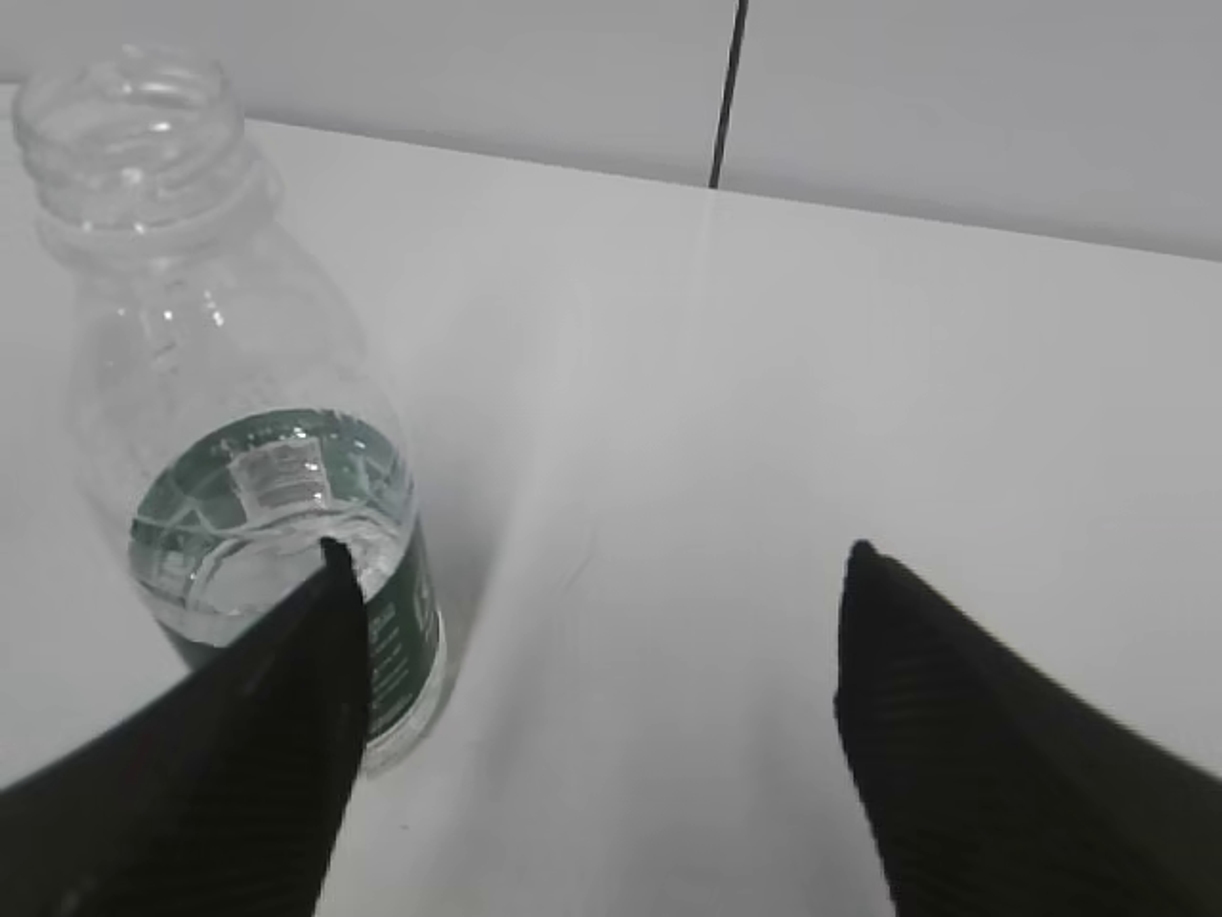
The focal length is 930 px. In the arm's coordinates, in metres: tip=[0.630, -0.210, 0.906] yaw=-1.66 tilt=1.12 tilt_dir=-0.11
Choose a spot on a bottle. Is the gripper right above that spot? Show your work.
Bottle: pixel (251, 476)
Where the gripper would land: (573, 893)
Offset right in the picture ≈ -0.066 m
Offset up in the picture ≈ 0.052 m
Picture right, in the arm's axes = (cos(yaw), sin(yaw)) = (cos(-1.66), sin(-1.66)) = (-0.089, -0.996)
Picture up, in the arm's axes = (-sin(yaw), cos(yaw)) = (0.996, -0.089)
Move = offset right · picture right + offset up · picture up = -0.066 · (-0.089, -0.996) + 0.052 · (0.996, -0.089) = (0.058, 0.061) m
Goal = tip + move = (0.630, -0.210) + (0.058, 0.061) = (0.688, -0.149) m
Length of the move = √(0.058² + 0.061²) = 0.084 m
Lined up (within 0.02 m)? 0.084 ≥ 0.02, so no
